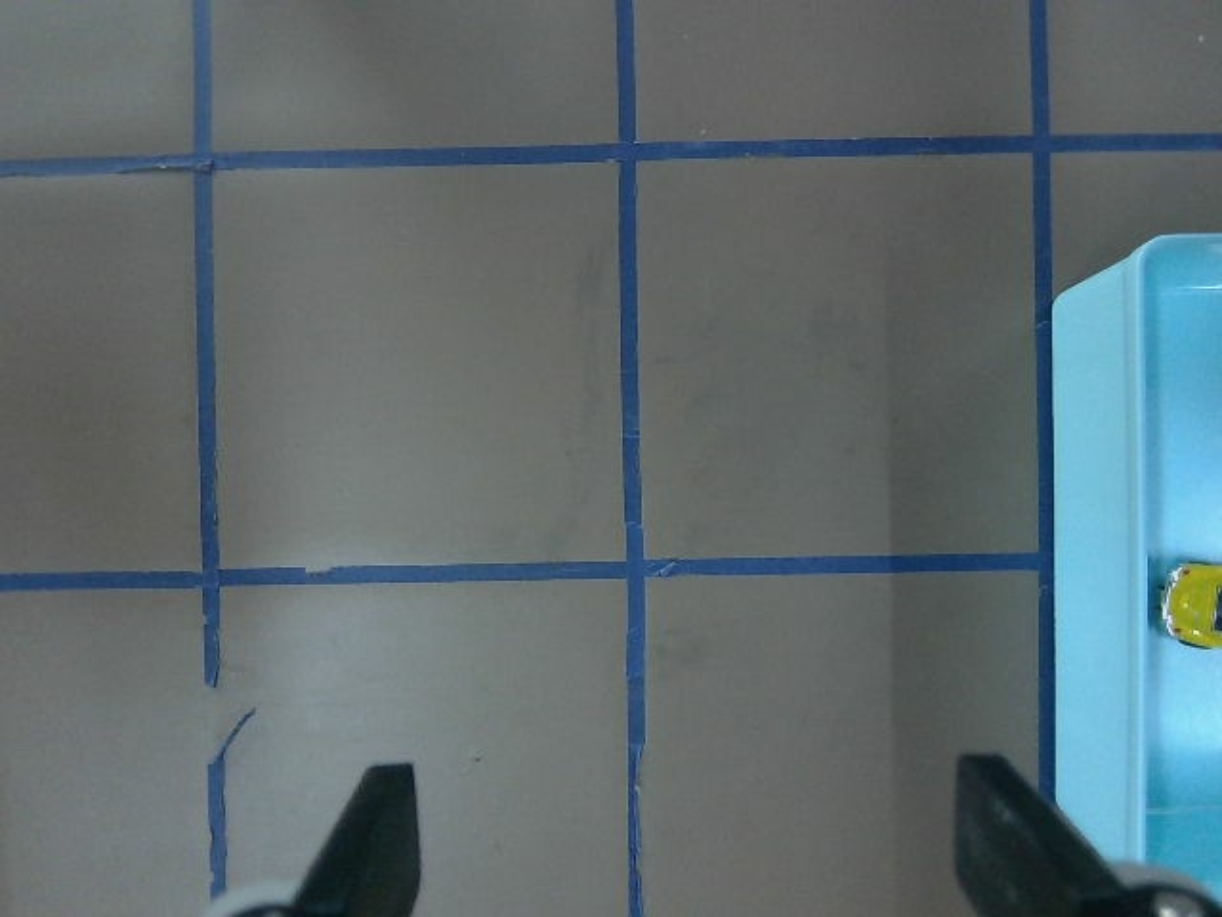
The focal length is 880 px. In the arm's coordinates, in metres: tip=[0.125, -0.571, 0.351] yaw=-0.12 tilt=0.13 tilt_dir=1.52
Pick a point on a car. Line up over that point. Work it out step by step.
Car: pixel (1186, 606)
Where the gripper would land: (645, 580)
Error right in the picture: about 0.300 m
Error up in the picture: about -0.018 m
Picture right, in the arm's axes = (cos(yaw), sin(yaw)) = (cos(-0.12), sin(-0.12)) = (0.993, -0.120)
Picture up, in the arm's axes = (-sin(yaw), cos(yaw)) = (0.120, 0.993)
Move = error right * picture right + error up * picture up = 0.300 * (0.993, -0.120) + (-0.018) * (0.120, 0.993) = (0.296, -0.054) m
Target = tip + move = (0.125, -0.571) + (0.296, -0.054) = (0.421, -0.625) m
Length of the move = sqrt(0.296^2 + (-0.054)^2) = 0.301 m
Lined up to begin with (within 0.02 m)? 0.301 >= 0.02, so no
